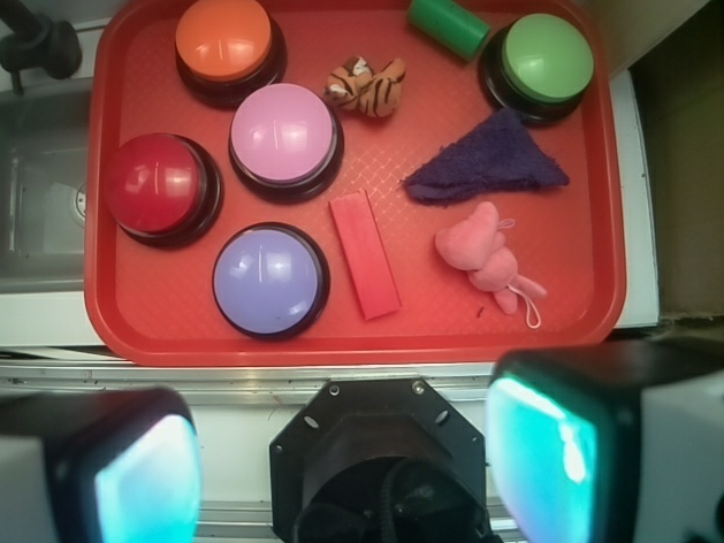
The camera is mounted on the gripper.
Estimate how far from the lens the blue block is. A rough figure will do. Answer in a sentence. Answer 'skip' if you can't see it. skip
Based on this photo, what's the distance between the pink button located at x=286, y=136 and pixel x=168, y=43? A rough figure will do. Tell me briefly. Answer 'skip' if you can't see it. Roughly 14 cm in a straight line.
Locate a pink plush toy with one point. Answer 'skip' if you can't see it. x=479, y=254
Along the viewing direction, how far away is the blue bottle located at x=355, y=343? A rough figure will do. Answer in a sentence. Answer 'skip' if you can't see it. skip
